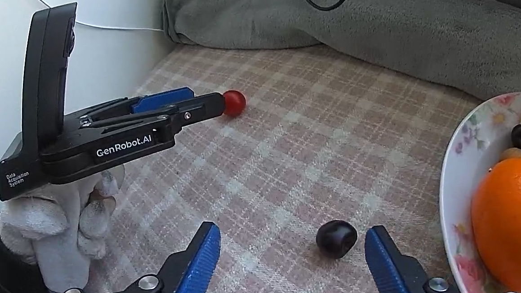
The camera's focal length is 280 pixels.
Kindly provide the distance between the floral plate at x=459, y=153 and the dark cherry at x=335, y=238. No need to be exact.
They're about 9 centimeters apart.

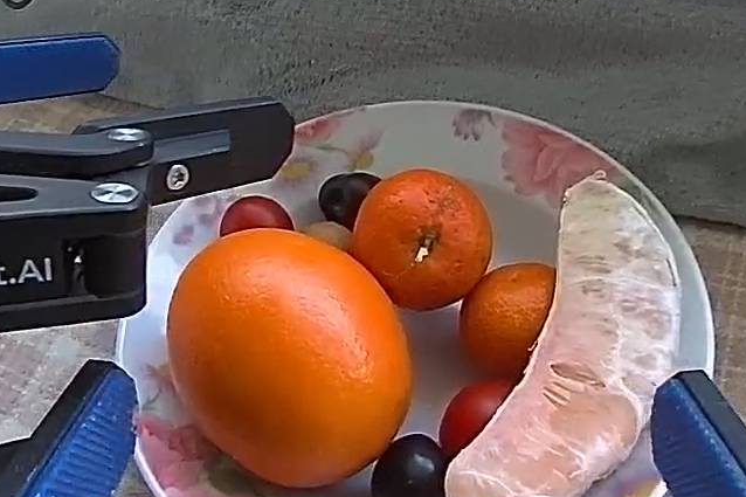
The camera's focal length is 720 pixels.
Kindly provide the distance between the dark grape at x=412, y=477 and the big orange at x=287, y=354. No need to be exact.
They're about 5 centimeters apart.

